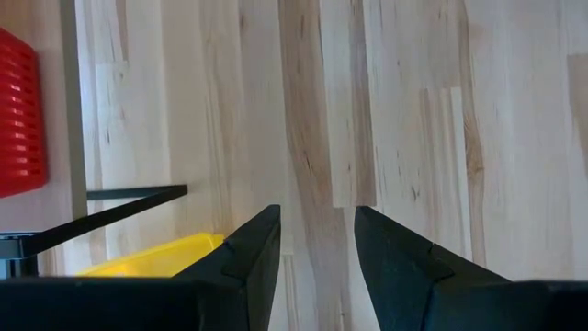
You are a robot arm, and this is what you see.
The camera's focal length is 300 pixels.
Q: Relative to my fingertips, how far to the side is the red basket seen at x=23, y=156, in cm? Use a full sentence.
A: The left-right offset of the red basket seen at x=23, y=156 with respect to the end effector is 16.9 cm to the left.
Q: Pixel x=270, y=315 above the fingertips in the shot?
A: No.
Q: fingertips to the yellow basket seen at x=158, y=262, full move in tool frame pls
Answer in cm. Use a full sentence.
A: Shift 16.6 cm to the left, 15.9 cm down and 18.1 cm forward.
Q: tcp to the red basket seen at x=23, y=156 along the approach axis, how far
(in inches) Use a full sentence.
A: Moving straight along its axis, the tool tip reaches the level of the red basket seen at x=23, y=156 after 2.6 in.
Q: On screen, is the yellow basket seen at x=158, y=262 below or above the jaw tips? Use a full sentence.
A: In the camera image, the yellow basket seen at x=158, y=262 is below the jaw tips.
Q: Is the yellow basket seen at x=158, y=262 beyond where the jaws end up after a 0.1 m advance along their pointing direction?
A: yes
